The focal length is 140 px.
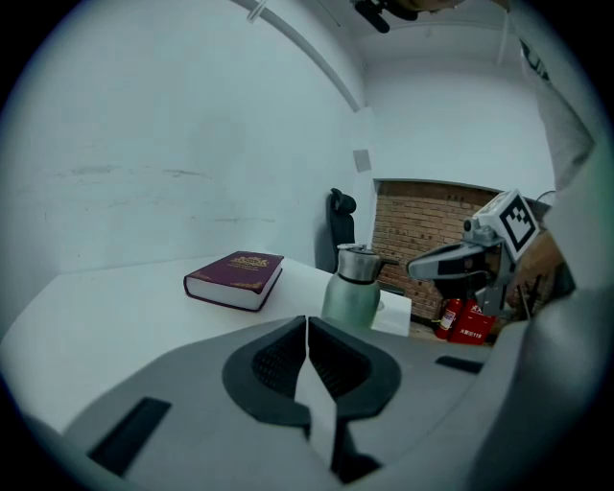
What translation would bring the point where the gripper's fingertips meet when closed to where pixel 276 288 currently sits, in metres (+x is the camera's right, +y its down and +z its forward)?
(-0.079, 0.051, 0.229)

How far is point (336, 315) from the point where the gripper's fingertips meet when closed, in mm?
71

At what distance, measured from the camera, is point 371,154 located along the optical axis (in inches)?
50.88

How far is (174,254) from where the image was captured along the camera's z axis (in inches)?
15.06

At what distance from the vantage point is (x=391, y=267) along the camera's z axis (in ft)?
4.82

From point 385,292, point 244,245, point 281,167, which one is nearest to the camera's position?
point 385,292

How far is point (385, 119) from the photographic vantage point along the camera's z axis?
1150 millimetres

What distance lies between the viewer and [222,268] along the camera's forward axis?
0.29 meters

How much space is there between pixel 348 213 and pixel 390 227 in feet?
2.17

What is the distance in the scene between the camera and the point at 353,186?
1.36 meters

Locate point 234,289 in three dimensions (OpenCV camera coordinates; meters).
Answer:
(-0.121, 0.075, 0.225)

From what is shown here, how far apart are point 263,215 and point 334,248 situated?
19.31 inches

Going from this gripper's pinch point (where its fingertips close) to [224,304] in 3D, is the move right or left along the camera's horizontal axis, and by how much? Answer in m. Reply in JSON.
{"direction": "left", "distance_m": 0.159}

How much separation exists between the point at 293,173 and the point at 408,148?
49.53 inches

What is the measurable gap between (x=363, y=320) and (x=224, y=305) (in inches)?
9.26

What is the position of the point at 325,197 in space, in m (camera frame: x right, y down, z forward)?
(0.140, -0.345, 1.009)

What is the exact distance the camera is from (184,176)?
14.33 inches

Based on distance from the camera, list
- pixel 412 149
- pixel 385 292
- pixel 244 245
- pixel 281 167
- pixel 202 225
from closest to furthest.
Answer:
pixel 385 292
pixel 202 225
pixel 244 245
pixel 281 167
pixel 412 149

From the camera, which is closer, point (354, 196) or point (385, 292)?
point (385, 292)

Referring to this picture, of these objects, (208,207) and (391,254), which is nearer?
(208,207)

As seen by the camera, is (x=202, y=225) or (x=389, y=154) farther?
(x=389, y=154)

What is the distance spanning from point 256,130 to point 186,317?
0.70 meters

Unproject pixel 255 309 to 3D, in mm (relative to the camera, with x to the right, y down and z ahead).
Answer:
(-89, 114, 237)

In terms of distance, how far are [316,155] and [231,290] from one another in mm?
920

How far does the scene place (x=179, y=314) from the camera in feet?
0.62

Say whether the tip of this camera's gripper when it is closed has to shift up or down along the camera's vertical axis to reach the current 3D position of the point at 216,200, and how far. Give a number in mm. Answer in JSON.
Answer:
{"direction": "up", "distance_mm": 214}

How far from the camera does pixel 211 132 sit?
38.5cm
